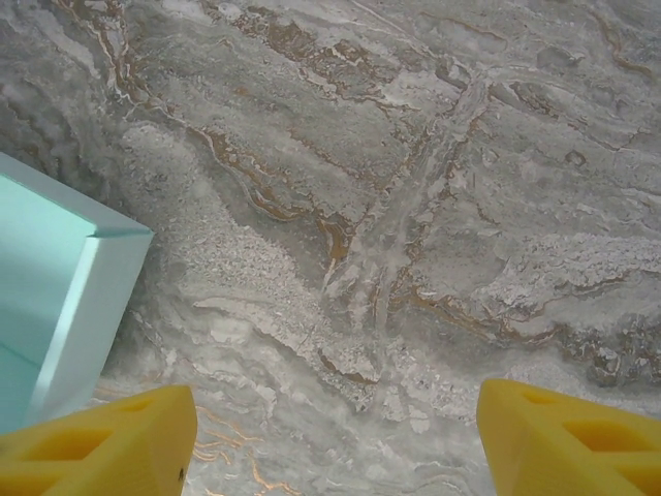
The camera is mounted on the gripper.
Operator: Quick one: depth of the paper box at (62, 280)? No need to be exact. Answer in a sentence.
Robot: It's 24cm away.
Operator: In order to align with the paper box at (62, 280), should the arm translate left or right? Tell me briefly.
Robot: Left, as far as I can tell.
